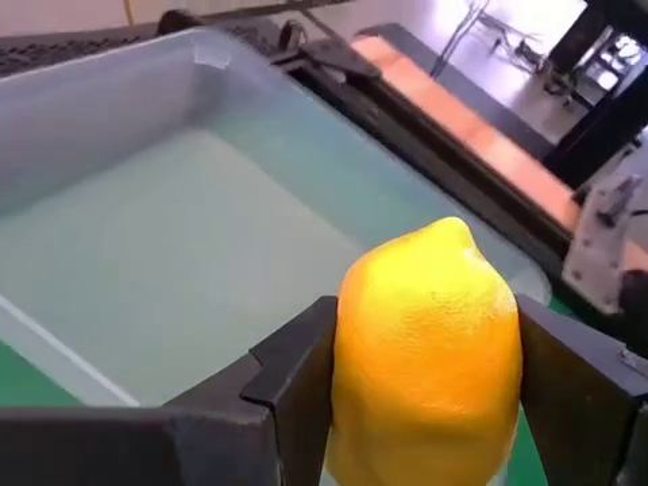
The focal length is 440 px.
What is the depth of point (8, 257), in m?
0.200
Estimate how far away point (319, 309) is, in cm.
9.7
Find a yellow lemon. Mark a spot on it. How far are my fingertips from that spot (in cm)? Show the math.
Where the fingertips would meet: pixel (422, 323), depth ≈ 11.0 cm
Yellow lemon: pixel (427, 348), depth ≈ 8.3 cm
Ahead = object depth − fingertip depth = 8.3 − 11.0 = -2.7 cm
Right of the fingertips ≈ -0.1 cm
Down from the fingertips ≈ 0.0 cm
Distance = √(ahead² + right² + down²) = √((-2.7)² + (-0.1)² + 0.0²) = 2.7 cm
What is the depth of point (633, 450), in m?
0.062
